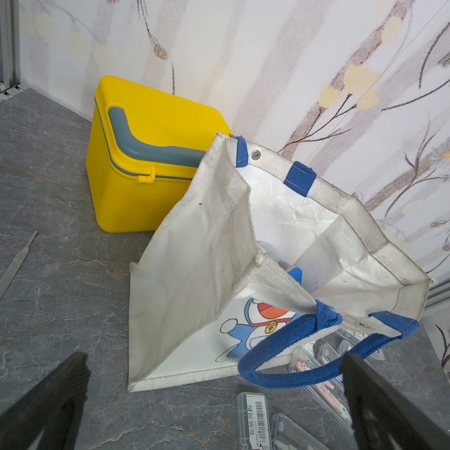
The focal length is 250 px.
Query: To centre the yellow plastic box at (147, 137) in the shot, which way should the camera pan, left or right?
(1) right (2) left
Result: (2) left
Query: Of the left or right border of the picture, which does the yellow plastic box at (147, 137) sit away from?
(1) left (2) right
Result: (2) right
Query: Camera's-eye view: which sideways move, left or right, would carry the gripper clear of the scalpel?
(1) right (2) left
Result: (1) right
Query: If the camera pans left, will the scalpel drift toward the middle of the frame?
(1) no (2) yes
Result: (2) yes
